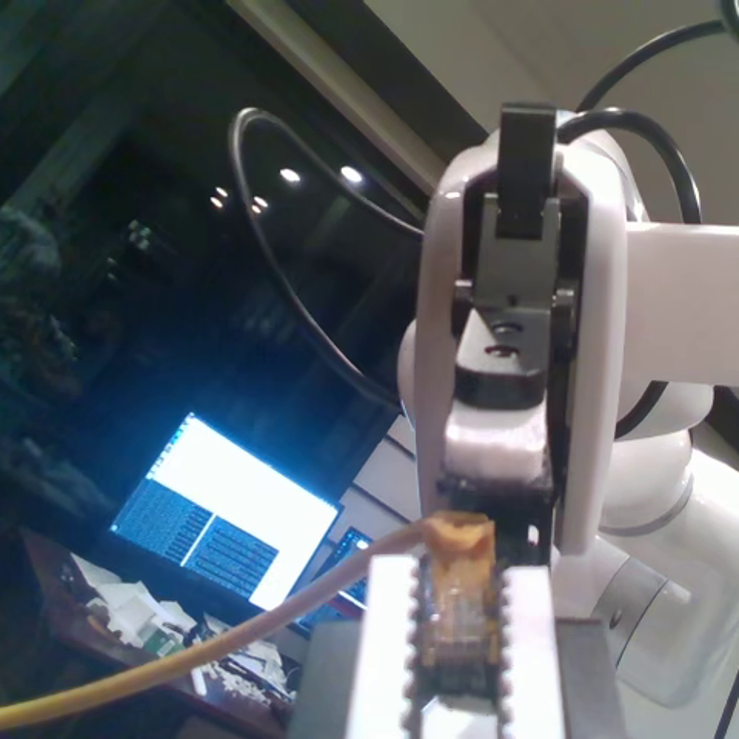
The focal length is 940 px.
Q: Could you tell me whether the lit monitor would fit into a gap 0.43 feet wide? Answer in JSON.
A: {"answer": false}
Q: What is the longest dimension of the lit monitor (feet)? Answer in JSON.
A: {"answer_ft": 1.4}
